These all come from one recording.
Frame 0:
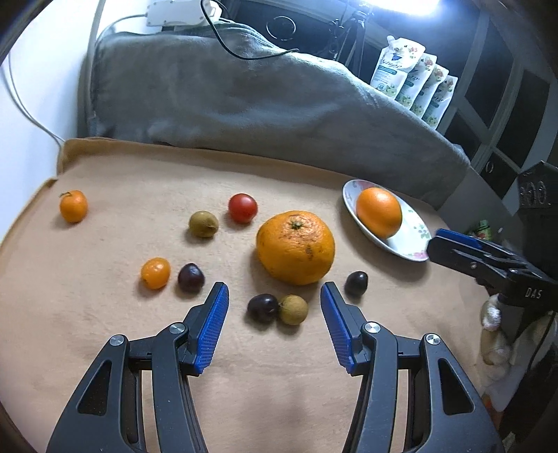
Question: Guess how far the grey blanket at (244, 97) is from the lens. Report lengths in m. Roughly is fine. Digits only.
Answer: 0.25

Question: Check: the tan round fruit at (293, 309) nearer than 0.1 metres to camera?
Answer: no

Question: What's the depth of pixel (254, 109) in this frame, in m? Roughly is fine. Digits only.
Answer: 0.26

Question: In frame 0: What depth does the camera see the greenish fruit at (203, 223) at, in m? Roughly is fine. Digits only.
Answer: 0.20

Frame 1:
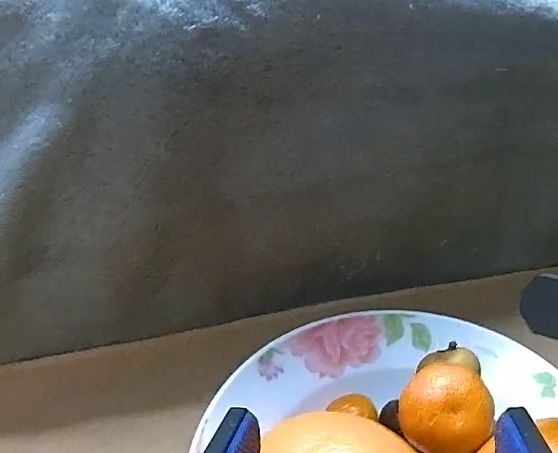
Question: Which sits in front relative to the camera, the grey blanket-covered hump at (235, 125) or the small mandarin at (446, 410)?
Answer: small mandarin

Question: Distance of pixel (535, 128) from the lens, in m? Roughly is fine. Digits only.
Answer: 0.21

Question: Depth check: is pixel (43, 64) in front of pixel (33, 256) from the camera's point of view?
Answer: yes

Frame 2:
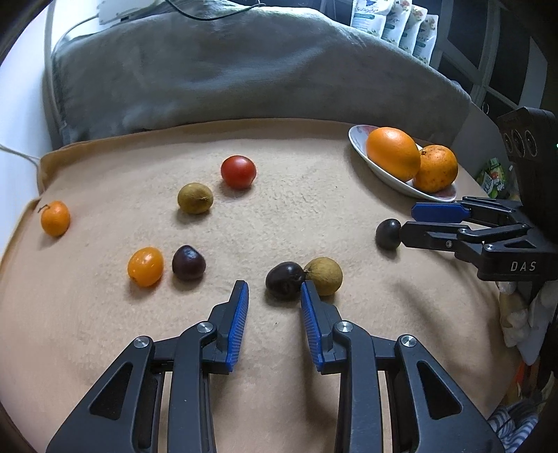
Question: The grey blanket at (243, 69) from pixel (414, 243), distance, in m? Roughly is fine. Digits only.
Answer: 0.26

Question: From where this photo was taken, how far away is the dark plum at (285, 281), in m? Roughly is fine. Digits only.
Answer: 0.12

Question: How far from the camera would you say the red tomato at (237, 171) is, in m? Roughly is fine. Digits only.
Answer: 0.18

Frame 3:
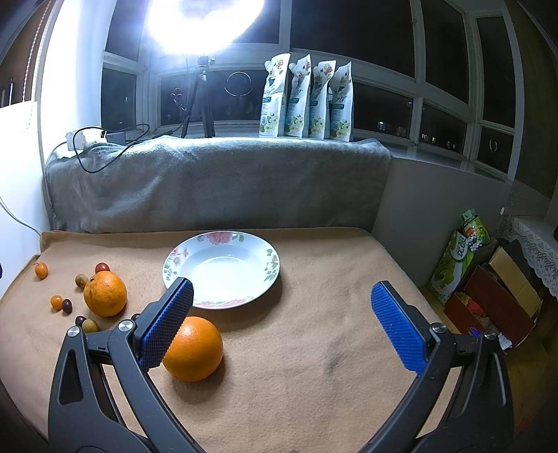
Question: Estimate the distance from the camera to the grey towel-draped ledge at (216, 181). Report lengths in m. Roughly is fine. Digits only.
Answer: 0.36

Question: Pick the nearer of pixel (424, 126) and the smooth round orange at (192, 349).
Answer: smooth round orange at (192, 349)

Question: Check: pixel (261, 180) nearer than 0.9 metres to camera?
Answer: yes

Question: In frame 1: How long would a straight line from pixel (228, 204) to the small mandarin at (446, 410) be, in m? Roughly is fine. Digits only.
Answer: 0.12

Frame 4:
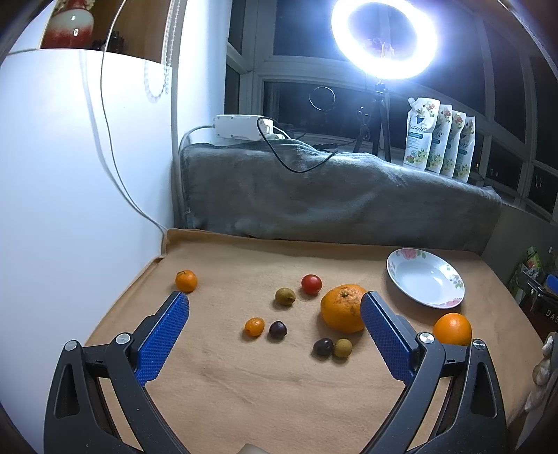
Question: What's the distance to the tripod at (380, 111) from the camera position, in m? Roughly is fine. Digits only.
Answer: 0.41

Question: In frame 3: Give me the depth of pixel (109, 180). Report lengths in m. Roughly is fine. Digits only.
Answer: 0.32

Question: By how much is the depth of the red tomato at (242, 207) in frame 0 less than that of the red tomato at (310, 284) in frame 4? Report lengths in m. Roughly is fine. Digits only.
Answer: 0.10

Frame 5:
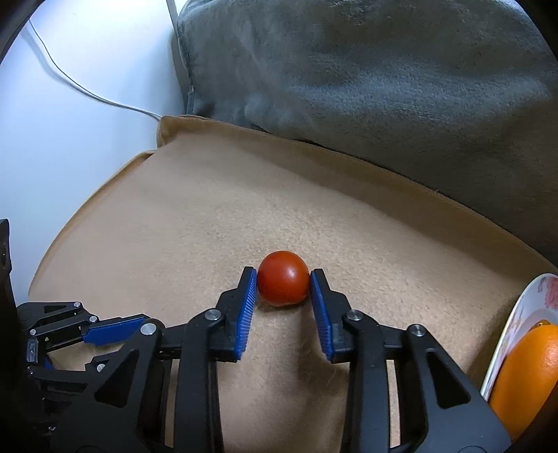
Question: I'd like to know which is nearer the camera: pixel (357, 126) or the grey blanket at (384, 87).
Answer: grey blanket at (384, 87)

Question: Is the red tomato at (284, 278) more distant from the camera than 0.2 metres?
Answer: no

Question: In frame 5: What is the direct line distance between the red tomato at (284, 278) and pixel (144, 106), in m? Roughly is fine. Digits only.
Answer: 0.31

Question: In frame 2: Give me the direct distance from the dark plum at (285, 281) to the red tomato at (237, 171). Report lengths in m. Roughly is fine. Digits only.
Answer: 0.11

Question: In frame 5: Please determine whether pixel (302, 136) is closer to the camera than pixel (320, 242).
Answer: no

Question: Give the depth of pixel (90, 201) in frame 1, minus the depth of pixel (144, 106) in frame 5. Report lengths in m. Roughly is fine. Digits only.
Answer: -0.07

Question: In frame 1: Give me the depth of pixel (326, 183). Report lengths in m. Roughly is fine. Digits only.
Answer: 0.20

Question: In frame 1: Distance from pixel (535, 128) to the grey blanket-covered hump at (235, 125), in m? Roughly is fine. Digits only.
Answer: 0.15

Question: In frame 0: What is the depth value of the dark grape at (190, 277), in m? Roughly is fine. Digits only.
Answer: 0.16

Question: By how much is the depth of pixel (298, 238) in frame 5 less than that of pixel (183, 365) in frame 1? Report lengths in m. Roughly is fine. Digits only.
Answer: 0.06

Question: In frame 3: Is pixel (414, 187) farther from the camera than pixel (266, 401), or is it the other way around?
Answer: pixel (414, 187)

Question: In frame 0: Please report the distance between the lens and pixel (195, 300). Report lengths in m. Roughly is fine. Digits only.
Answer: 0.16

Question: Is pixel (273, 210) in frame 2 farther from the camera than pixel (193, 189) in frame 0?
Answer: no

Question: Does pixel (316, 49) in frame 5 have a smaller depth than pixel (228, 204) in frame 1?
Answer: yes

